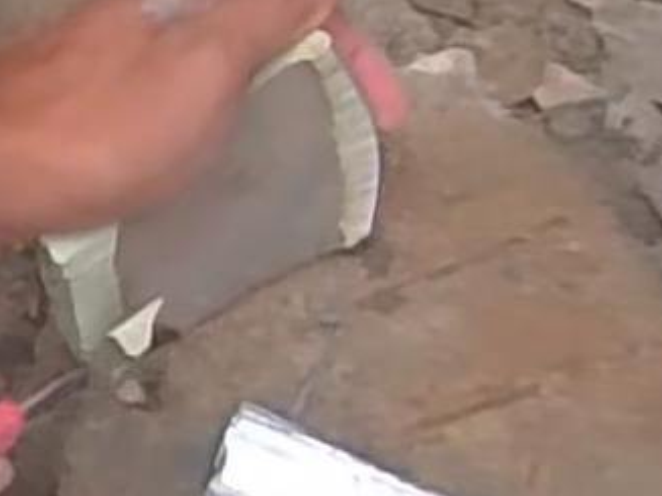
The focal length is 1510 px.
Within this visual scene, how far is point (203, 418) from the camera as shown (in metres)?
0.479

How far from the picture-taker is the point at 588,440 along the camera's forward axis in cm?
49.1

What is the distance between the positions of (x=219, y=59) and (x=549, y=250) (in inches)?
6.40

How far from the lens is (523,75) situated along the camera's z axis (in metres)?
0.597

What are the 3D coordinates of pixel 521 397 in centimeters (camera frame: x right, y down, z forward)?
(6.1, 4.8, 49.4)

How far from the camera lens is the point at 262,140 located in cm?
43.9

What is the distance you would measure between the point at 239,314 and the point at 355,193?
5.6 cm

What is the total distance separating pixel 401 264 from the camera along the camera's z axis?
505 millimetres

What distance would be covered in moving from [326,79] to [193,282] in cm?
7.8

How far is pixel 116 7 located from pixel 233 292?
118 millimetres

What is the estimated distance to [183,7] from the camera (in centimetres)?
40.4

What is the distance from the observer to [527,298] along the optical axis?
50.6cm

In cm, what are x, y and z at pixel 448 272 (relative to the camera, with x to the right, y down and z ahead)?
(3.9, 0.8, 50.7)

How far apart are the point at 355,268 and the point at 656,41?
17.9 cm

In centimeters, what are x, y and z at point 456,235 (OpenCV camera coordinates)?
(4.2, -0.4, 51.1)

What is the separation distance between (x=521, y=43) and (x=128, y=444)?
0.781 feet

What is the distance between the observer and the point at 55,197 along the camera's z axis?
383 millimetres

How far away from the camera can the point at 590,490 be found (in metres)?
0.486
